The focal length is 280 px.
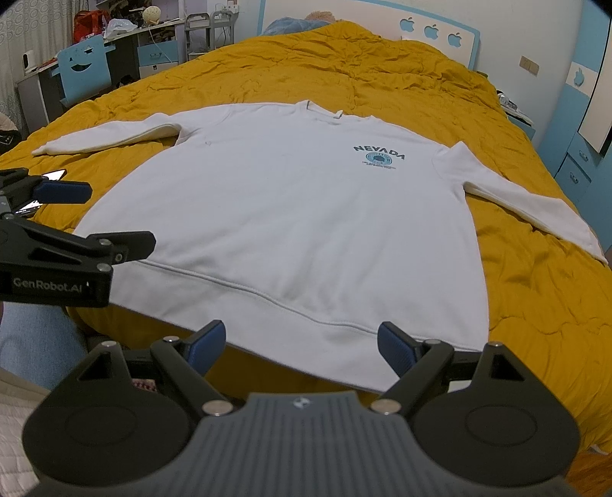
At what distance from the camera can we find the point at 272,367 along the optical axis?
0.236 m

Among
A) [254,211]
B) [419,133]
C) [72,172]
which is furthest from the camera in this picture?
[419,133]

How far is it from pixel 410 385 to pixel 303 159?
431 millimetres

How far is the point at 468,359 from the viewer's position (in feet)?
0.270

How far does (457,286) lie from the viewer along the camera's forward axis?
0.914ft

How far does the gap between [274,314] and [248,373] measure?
0.062 m

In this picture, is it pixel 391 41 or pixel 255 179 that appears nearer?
pixel 255 179

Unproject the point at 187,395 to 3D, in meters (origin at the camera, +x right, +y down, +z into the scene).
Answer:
(-0.029, 0.034, 0.061)

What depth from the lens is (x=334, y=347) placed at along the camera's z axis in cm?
23.5

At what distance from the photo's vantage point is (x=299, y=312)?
0.832 feet

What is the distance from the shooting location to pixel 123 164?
43.8 centimetres

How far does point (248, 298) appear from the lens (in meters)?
0.253

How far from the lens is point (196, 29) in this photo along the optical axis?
56.85 inches

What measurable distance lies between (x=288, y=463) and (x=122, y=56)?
2.718 metres

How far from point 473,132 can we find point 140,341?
93.2 centimetres

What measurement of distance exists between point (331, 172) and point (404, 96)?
25.88 inches

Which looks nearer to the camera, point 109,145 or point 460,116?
point 109,145

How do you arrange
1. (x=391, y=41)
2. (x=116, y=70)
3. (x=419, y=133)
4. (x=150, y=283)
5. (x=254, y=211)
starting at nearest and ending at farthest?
1. (x=150, y=283)
2. (x=254, y=211)
3. (x=419, y=133)
4. (x=391, y=41)
5. (x=116, y=70)

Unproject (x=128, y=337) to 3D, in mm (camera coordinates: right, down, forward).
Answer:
(-193, 87, 266)

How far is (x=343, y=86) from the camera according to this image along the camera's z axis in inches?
33.30

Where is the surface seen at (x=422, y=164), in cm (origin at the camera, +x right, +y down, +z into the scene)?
(22.5, -17.6, 49.1)

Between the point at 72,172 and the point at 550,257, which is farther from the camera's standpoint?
the point at 72,172

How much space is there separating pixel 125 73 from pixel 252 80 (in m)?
1.900
